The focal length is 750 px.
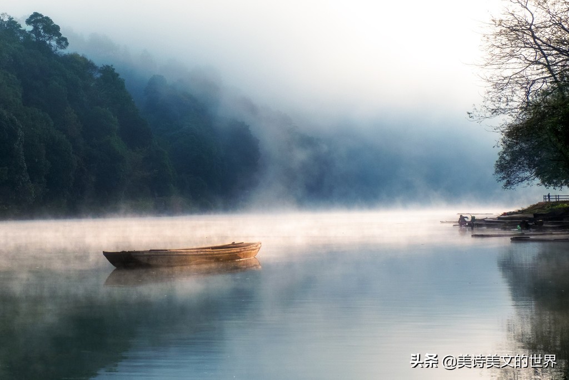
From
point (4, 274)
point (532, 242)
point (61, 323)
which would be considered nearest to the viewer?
point (61, 323)

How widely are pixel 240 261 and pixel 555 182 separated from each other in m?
45.7

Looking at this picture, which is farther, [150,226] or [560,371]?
[150,226]

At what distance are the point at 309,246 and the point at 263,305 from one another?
28.3 metres

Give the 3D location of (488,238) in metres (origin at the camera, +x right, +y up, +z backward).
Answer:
(14.16, -3.36, -52.06)

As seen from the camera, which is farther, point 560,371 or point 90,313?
point 90,313

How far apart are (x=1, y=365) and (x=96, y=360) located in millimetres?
1593

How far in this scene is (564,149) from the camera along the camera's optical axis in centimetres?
2594

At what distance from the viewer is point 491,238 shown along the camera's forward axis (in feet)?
171

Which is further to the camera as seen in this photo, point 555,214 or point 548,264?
point 555,214

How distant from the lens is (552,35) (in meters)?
23.3

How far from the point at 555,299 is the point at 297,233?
47643mm

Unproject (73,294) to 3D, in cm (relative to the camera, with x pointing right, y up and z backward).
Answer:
(-649, -321, -2305)

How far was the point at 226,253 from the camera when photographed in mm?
34906

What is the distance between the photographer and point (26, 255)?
39.1 meters

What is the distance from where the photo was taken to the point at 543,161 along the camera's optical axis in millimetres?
67812

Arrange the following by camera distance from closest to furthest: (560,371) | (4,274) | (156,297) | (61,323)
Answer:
(560,371) → (61,323) → (156,297) → (4,274)

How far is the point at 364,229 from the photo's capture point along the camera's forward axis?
75.8 m

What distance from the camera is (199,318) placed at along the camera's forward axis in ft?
58.8

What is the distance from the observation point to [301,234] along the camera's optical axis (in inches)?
2584

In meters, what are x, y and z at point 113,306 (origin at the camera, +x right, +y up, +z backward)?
(-4.63, -3.16, -20.30)

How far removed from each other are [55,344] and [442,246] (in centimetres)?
3349

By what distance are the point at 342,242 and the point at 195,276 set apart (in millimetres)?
24240
